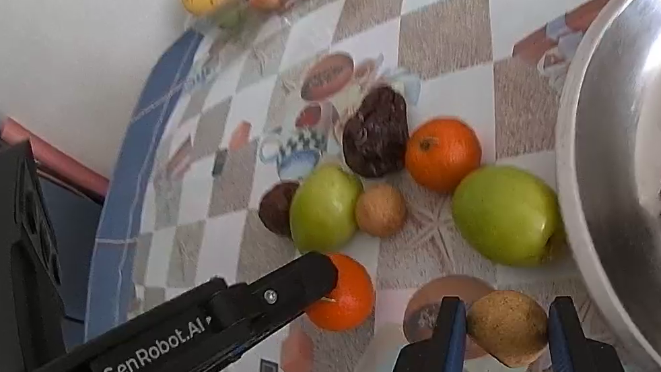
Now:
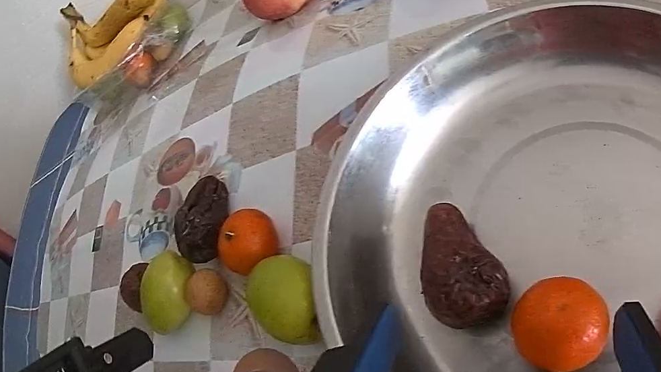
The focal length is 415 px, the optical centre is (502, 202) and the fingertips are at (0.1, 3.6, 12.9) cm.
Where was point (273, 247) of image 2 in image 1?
[477, 160]
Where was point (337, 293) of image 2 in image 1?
[587, 206]
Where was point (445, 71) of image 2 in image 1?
out of view
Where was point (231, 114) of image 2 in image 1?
[400, 27]
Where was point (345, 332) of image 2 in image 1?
[597, 251]
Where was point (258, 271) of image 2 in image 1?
[471, 183]
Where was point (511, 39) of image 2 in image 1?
out of view
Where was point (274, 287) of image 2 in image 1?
[504, 198]
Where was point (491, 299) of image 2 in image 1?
out of view
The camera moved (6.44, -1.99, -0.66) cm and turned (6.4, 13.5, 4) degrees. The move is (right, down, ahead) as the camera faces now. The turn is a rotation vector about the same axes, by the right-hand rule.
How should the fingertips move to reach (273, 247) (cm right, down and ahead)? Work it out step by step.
In image 1: (477, 160)
Lens distortion: too large to triangulate
Depth ≈ 19.7 cm
Right of the camera ≈ -12.3 cm
Down from the camera ≈ 2.4 cm
Offset = (right, down, depth) - fingertips = (-12.3, 2.4, 19.7) - (0.1, 3.6, 12.9) = (-12.4, -1.2, 6.8) cm
Would closing now pinch that exact spot? no
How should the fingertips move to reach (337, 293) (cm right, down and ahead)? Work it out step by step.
In image 1: (587, 206)
Lens distortion: too large to triangulate
Depth ≈ 16.0 cm
Right of the camera ≈ -6.9 cm
Down from the camera ≈ 3.8 cm
Offset = (right, down, depth) - fingertips = (-6.9, 3.8, 16.0) - (0.1, 3.6, 12.9) = (-7.0, 0.2, 3.1) cm
Would closing now pinch that exact spot? no
